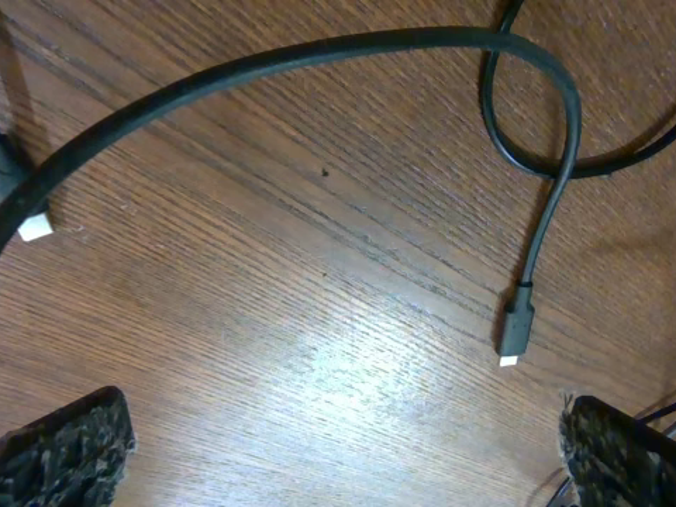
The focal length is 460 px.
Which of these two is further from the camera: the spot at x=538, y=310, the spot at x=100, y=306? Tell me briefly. That would be the spot at x=538, y=310.
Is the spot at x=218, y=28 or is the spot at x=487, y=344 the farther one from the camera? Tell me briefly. The spot at x=487, y=344 is the farther one.
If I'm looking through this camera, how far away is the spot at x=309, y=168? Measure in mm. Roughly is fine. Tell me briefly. Roughly 136 millimetres from the viewpoint.
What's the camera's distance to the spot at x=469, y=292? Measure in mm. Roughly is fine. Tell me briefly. Close to 171 millimetres.
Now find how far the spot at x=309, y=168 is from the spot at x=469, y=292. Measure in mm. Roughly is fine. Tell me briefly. About 79 millimetres, straight-line.
